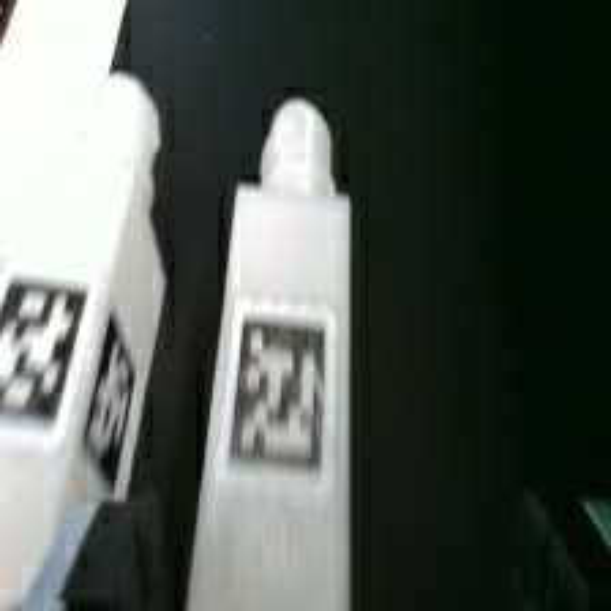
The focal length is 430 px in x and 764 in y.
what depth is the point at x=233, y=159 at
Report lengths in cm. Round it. about 15 cm
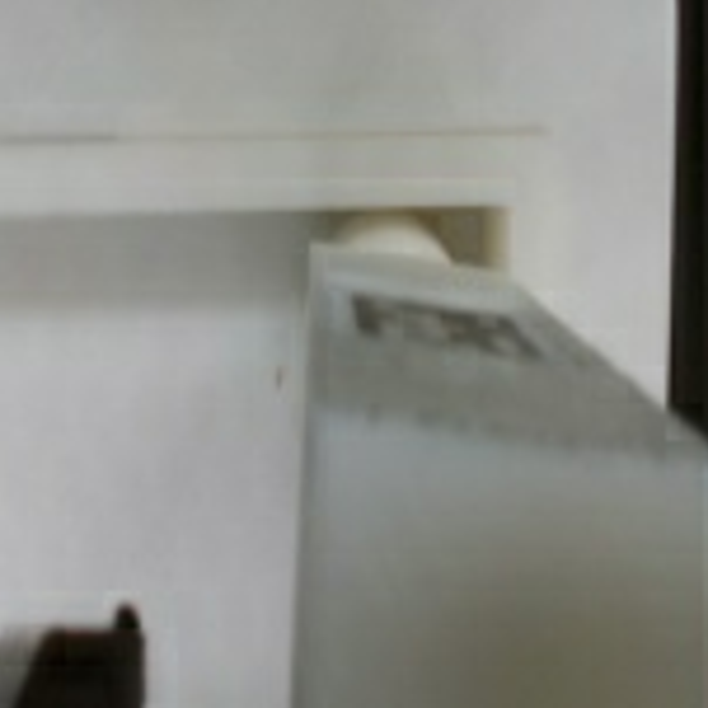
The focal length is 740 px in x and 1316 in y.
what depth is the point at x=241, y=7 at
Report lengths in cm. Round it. about 11 cm
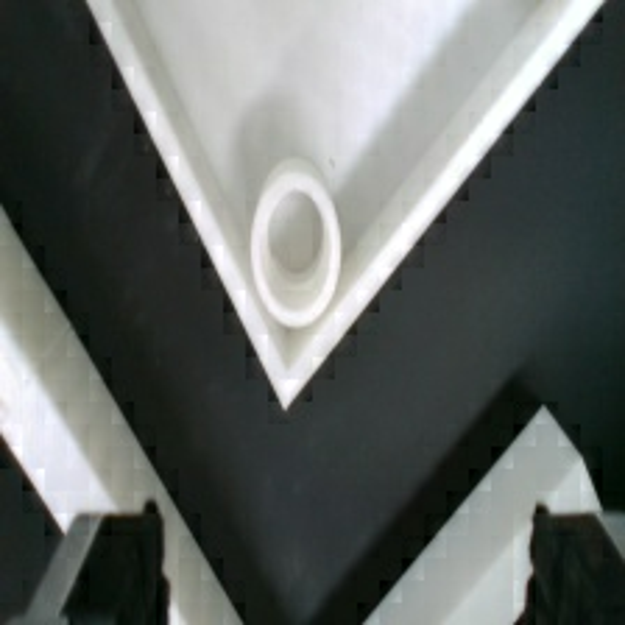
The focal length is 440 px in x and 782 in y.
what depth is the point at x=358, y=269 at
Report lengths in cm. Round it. about 17 cm
